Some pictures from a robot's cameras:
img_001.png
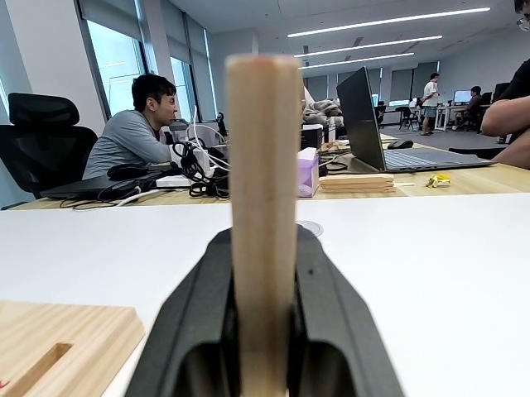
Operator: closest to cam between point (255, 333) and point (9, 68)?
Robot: point (255, 333)
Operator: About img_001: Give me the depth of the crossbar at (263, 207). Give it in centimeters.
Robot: 5.4
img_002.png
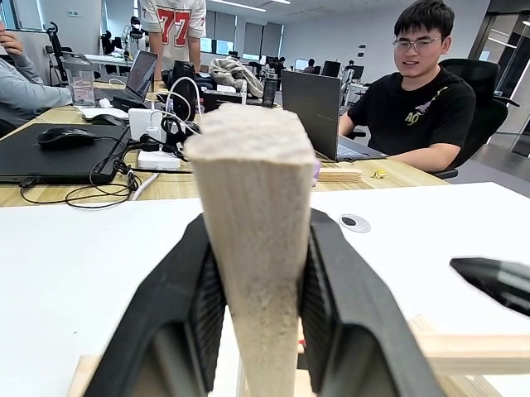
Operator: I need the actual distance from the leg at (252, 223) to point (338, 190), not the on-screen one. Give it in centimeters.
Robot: 53.1
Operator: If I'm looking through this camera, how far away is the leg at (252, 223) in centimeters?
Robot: 5.9
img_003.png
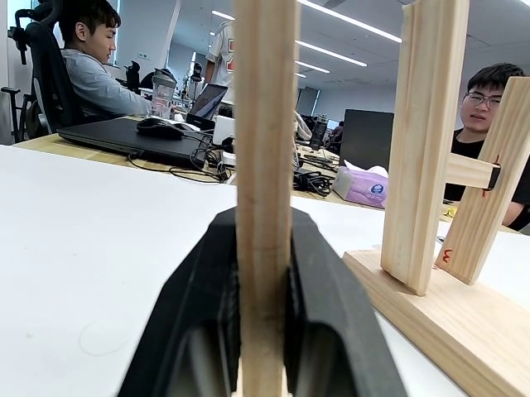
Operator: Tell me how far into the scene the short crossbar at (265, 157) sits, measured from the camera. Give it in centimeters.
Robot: 5.6
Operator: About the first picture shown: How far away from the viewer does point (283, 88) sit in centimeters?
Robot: 4.7
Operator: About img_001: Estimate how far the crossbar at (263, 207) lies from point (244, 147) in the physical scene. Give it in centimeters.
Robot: 1.3
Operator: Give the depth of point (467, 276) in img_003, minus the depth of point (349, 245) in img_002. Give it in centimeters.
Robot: 19.5
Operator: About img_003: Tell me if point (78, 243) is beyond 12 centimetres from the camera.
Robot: Yes
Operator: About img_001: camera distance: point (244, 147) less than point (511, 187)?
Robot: Yes
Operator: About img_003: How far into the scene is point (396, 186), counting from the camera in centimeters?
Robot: 21.0
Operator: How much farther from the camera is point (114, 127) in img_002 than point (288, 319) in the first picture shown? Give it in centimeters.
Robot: 58.8
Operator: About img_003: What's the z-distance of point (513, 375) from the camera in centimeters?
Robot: 15.3
